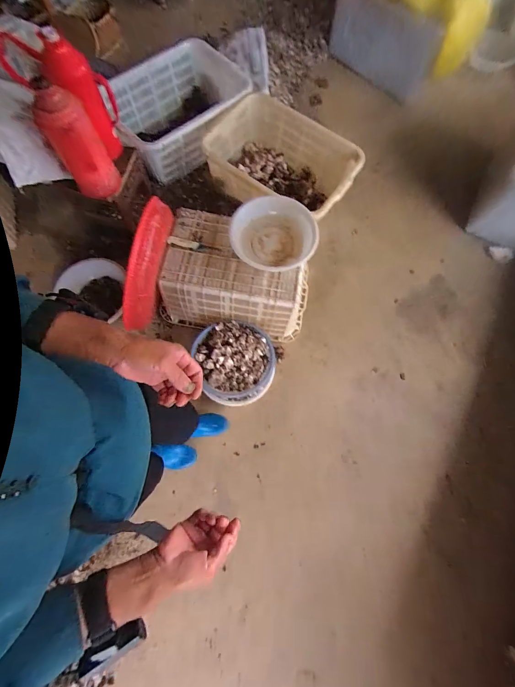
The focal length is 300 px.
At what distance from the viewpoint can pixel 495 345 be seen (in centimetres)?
138.0

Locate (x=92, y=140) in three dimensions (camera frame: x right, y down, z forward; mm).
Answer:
(-588, -725, 1072)

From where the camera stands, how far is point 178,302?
119.6 cm

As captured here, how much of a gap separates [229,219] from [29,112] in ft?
2.35

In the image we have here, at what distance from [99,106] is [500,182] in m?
1.69

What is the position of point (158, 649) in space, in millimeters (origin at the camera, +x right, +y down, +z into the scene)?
(-333, 1029, 1010)

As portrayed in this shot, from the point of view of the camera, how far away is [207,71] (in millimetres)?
1457

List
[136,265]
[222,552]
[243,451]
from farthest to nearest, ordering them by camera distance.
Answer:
1. [243,451]
2. [136,265]
3. [222,552]

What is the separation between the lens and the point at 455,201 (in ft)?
4.89

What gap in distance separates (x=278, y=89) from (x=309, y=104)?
19.1cm

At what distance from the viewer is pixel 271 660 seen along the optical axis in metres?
1.00

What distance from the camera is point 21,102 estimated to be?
38.06 inches

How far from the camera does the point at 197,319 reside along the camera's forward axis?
1261 mm

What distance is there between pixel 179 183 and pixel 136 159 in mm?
208

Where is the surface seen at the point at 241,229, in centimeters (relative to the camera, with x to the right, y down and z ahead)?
(-6.1, -43.7, 115.7)

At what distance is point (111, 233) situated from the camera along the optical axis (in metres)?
1.50

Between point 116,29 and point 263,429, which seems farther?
point 116,29

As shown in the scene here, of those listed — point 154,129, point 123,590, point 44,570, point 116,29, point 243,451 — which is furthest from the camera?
point 116,29

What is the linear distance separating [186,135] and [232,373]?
1.07 meters

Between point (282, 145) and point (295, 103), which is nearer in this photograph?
point (282, 145)

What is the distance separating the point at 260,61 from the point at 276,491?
2.01 meters

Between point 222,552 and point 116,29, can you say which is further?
point 116,29

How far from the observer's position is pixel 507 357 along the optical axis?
4.458 ft
